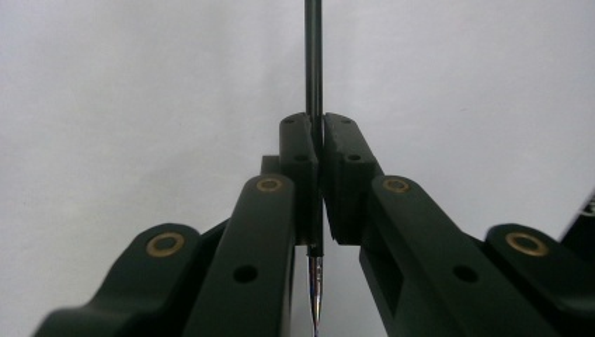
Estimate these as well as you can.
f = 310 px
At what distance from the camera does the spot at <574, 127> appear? about 164 mm
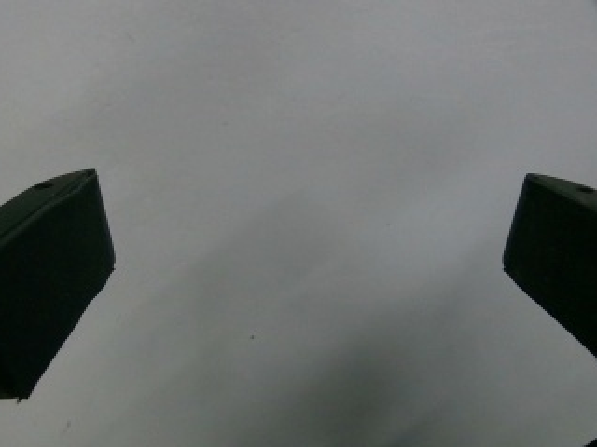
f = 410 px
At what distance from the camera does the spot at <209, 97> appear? about 154 mm
